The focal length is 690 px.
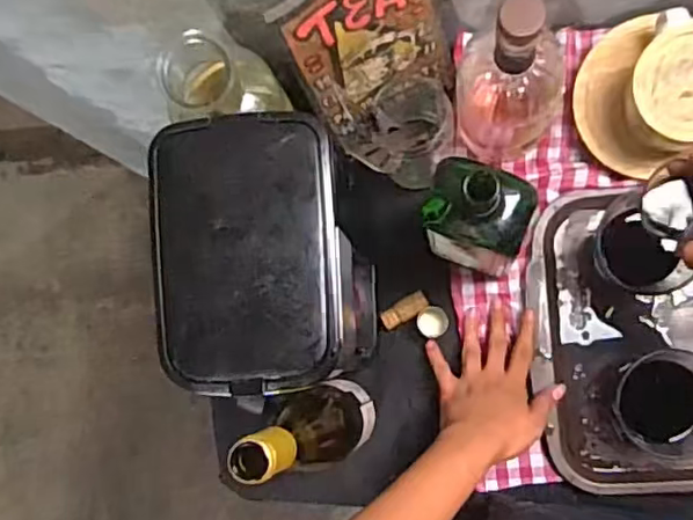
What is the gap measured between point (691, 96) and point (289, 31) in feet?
1.13

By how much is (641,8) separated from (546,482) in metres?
0.48

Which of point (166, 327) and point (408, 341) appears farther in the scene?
point (408, 341)

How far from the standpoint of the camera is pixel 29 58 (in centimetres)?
80.9

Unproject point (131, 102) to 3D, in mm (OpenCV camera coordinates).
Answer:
(-280, -200, 950)

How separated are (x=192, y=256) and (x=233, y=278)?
1.36 inches

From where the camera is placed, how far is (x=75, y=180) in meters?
1.67

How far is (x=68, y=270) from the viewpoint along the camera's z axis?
162.8 cm

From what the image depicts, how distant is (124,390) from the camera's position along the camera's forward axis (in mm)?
1458

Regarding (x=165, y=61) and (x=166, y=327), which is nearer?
(x=166, y=327)

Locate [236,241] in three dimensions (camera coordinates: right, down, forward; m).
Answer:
(-0.078, -0.011, 0.508)

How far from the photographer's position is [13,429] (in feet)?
5.07

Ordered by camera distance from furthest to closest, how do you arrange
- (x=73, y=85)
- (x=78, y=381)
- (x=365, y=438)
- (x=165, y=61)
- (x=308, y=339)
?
(x=78, y=381)
(x=73, y=85)
(x=365, y=438)
(x=165, y=61)
(x=308, y=339)

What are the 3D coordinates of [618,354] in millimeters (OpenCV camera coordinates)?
(277, 98, 693)

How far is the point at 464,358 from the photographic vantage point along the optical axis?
2.288 feet

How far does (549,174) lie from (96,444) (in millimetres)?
1174

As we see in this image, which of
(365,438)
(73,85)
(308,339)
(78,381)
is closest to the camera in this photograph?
(308,339)

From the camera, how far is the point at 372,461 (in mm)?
697

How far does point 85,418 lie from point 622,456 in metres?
1.20

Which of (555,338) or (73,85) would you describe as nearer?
(555,338)

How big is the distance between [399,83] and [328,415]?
1.087 ft

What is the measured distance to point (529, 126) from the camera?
63.7 centimetres

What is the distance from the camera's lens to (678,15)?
2.076ft
